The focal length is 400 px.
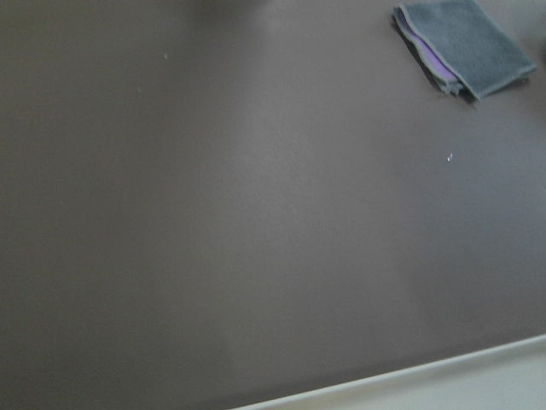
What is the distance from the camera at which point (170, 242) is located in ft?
0.885

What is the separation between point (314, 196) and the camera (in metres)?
0.311

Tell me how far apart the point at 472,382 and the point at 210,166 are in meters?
0.237

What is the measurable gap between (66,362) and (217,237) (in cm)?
11.6

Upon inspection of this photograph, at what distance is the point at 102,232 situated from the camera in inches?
10.39

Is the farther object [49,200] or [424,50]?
[424,50]

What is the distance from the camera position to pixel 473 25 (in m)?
0.447

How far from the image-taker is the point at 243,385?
23.6cm

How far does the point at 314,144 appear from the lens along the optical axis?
335mm

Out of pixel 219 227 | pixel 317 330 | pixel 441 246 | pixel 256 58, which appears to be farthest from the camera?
pixel 256 58

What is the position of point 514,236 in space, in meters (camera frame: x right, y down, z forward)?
(0.202, 0.024, 0.331)

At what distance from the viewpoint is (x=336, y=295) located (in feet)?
0.901

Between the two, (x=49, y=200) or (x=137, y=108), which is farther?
(x=137, y=108)

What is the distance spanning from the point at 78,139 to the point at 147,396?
187 millimetres

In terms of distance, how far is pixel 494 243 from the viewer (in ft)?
1.058

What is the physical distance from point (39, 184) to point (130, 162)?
0.061 m

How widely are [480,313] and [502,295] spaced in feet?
0.090

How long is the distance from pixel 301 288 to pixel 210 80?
7.73 inches

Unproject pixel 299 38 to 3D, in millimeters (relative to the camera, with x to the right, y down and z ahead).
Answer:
(26, -169, 396)

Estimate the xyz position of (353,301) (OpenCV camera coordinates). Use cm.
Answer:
(5.6, 6.5, 27.5)

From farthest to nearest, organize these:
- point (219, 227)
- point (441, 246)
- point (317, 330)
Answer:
point (441, 246)
point (219, 227)
point (317, 330)

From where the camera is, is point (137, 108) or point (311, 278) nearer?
point (311, 278)

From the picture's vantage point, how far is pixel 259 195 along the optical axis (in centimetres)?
30.1
